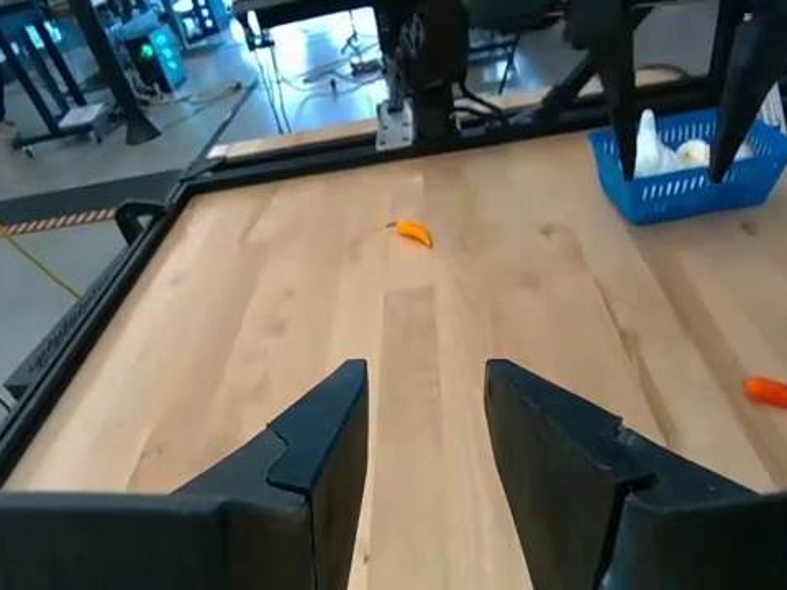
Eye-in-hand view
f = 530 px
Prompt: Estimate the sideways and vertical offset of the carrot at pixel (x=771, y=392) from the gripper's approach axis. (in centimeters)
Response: Right 23.6 centimeters, down 11.2 centimeters.

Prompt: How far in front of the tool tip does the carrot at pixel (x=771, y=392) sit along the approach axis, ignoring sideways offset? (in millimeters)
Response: 196 millimeters.

